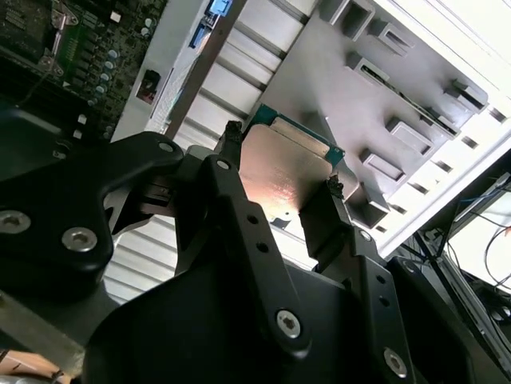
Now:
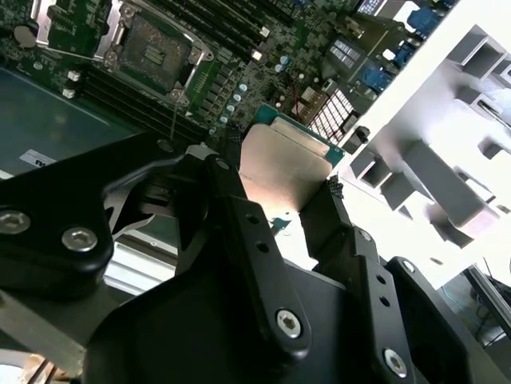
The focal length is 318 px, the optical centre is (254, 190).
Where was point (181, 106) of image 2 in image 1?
[57, 75]
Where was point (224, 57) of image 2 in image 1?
[90, 21]
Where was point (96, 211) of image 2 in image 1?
on the gripper
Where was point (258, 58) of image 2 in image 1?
[117, 19]
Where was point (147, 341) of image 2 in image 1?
on the gripper
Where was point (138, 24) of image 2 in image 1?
out of view
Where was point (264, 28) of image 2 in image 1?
out of view
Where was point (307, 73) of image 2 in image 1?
hidden
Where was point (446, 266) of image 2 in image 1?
hidden
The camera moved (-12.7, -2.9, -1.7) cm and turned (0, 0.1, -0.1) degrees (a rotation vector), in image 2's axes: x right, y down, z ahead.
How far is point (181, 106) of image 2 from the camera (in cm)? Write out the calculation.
Match in image 1: (57, 75)
Lens distortion: small
Corrected for the turn = (57, 75) rotated by (0, -0.1, 0.1) degrees = (56, 75)
Disparity in x = 56 − 181 = -125 px
Pixels from centre = 56 − 254 = -198 px
Depth = (focal length × move right − pixels from centre × move ahead) / disparity = (318 × (-12.7) − (-198) × (-1.7)) / (-125) = (-4038.6 − 336.6) / (-125) = -4375.2 / (-125) = 35.0 cm
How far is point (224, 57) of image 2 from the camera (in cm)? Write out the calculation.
Match in image 1: (90, 21)
Lens distortion: small
Corrected for the turn = (90, 21) rotated by (0, -0.1, 0.1) degrees = (90, 21)
Disparity in x = 90 − 224 = -134 px
Pixels from centre = 90 − 254 = -164 px
Depth = (focal length × move right − pixels from centre × move ahead) / disparity = (318 × (-12.7) − (-164) × (-1.7)) / (-134) = (-4038.6 − 278.8) / (-134) = -4317.4 / (-134) = 32.2 cm
